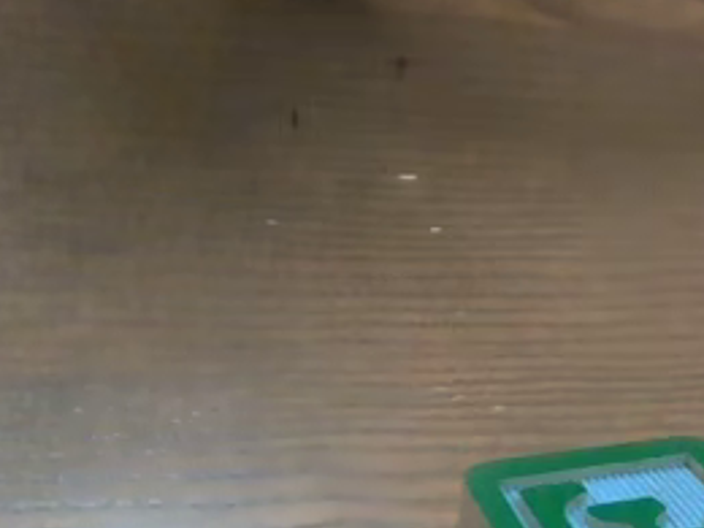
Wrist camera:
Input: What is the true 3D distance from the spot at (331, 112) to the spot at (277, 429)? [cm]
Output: 9.3 cm
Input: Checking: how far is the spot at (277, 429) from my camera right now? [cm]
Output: 24.9 cm
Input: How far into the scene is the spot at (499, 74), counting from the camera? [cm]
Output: 27.8 cm
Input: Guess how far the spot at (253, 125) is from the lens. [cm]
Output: 25.7 cm
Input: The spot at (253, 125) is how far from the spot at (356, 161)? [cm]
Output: 3.1 cm
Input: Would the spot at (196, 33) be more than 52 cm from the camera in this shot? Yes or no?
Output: no
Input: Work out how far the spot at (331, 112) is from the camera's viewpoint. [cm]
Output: 26.3 cm
